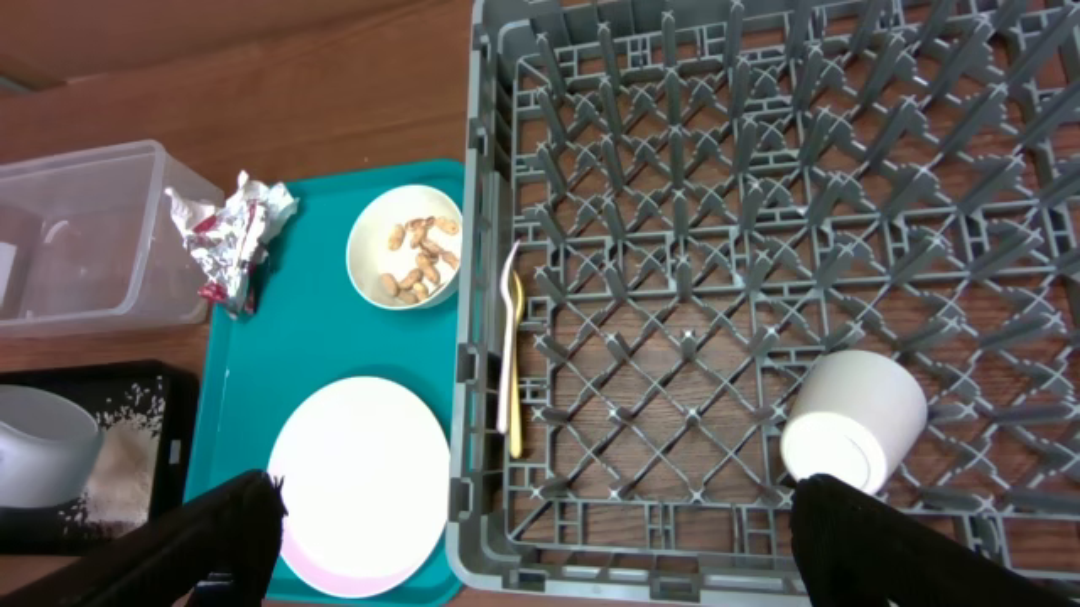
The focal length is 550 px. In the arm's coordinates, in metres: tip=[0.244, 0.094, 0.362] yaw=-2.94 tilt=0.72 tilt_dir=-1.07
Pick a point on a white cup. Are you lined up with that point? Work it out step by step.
White cup: pixel (856, 420)
Spot straight below the gripper: (647, 455)
Offset right in the image ≈ 0.122 m
Offset up in the image ≈ 0.022 m
Image right, in the arm's axes = (cos(yaw), sin(yaw)) = (cos(-2.94), sin(-2.94)) = (-0.980, -0.200)
Image up, in the arm's axes = (-sin(yaw), cos(yaw)) = (0.200, -0.980)
Move = offset right × image right + offset up × image up = 0.122 × (-0.980, -0.200) + 0.022 × (0.200, -0.980) = (-0.115, -0.046) m
New position = tip + move = (0.244, 0.094) + (-0.115, -0.046) = (0.129, 0.048) m
Distance to move = √((-0.115)² + (-0.046)²) = 0.124 m
Lined up (within 0.02 m)? 0.124 ≥ 0.02, so no
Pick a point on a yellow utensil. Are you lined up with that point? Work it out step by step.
Yellow utensil: pixel (518, 289)
Spot straight below the gripper: (647, 455)
Offset right in the image ≈ -0.100 m
Offset up in the image ≈ 0.135 m
Image right, in the arm's axes = (cos(yaw), sin(yaw)) = (cos(-2.94), sin(-2.94)) = (-0.980, -0.200)
Image up, in the arm's axes = (-sin(yaw), cos(yaw)) = (0.200, -0.980)
Move = offset right × image right + offset up × image up = -0.100 × (-0.980, -0.200) + 0.135 × (0.200, -0.980) = (0.125, -0.112) m
New position = tip + move = (0.244, 0.094) + (0.125, -0.112) = (0.369, -0.018) m
Distance to move = √(0.125² + (-0.112)²) = 0.168 m
Lined up (within 0.02 m)? 0.168 ≥ 0.02, so no
